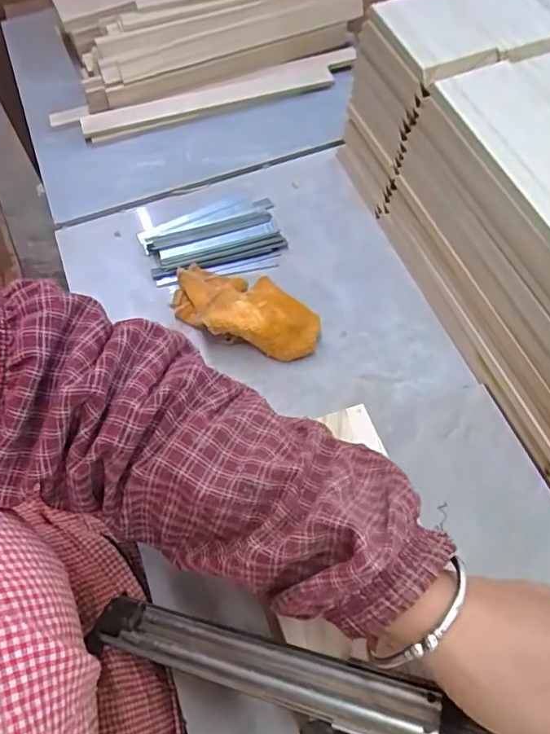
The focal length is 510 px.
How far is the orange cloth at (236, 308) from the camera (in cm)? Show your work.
Endpoints: (177, 280), (320, 336)
Actual size ≈ 13.4 cm
Size in the image = √((320 - 177)² + (336 - 280)²) = 154 px
Distance = focal length · actual size / size in the image = 510 · 13.4 / 154 = 44.4 cm
